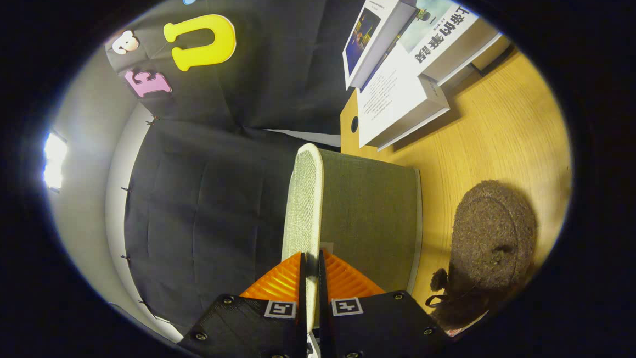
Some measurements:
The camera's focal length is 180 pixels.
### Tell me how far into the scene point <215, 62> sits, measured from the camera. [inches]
18.5 inches.

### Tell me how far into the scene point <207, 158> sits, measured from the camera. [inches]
36.1 inches.

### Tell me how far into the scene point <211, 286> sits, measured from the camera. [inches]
28.8 inches.

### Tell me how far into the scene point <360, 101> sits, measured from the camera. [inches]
11.6 inches.

